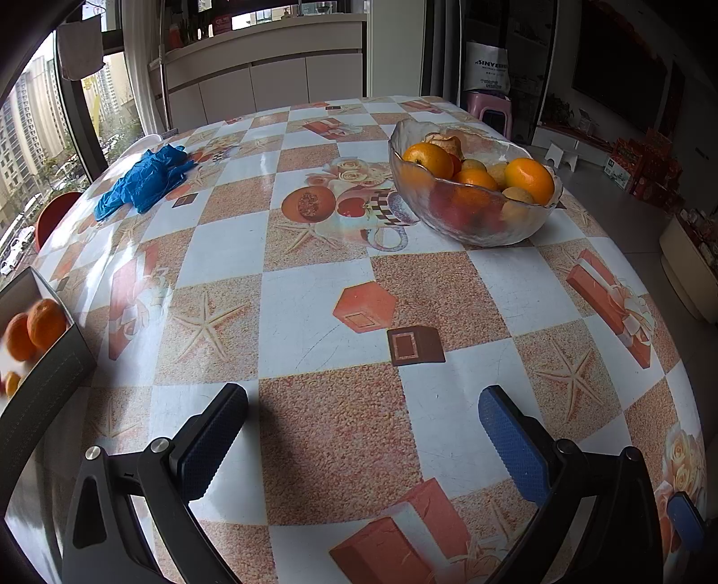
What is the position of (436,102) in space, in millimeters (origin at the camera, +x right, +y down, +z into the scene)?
(140, -381, 400)

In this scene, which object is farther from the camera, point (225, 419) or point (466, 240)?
point (466, 240)

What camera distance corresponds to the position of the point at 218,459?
0.252 ft

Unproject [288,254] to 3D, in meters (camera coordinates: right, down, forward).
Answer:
(-0.045, -0.032, 0.163)

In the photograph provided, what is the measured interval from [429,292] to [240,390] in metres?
0.106

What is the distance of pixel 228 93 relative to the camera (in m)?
0.986

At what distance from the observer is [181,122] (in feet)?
3.260

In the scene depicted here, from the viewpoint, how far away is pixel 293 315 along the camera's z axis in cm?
13.7

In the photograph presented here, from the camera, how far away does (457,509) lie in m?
0.083

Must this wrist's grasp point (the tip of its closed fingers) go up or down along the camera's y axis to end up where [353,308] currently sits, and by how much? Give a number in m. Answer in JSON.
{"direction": "up", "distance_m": 0.034}

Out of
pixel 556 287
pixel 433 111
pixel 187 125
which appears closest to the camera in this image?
pixel 556 287

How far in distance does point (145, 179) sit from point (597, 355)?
1.398ft

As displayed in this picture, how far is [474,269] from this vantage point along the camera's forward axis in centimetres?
15.8

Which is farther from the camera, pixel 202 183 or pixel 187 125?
pixel 187 125

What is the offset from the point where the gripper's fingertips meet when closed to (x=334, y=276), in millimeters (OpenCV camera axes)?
(-15, -52, 22)

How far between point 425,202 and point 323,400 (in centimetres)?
11.7

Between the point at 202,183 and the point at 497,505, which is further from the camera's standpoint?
the point at 202,183

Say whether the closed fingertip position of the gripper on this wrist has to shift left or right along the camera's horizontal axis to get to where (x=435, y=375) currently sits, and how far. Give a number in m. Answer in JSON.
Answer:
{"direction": "right", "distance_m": 0.033}

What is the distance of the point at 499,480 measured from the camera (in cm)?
8.8

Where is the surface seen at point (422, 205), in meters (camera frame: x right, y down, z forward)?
(0.036, -0.059, 0.151)

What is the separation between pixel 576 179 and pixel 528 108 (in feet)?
2.169

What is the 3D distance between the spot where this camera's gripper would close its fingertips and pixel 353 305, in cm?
3.7

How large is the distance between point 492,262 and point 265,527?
186mm

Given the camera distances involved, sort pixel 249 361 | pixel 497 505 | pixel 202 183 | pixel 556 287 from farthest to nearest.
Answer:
1. pixel 202 183
2. pixel 556 287
3. pixel 249 361
4. pixel 497 505

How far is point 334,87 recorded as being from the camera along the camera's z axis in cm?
109.4

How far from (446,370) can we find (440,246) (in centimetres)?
8.4

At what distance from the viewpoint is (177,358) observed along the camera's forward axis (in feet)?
0.397
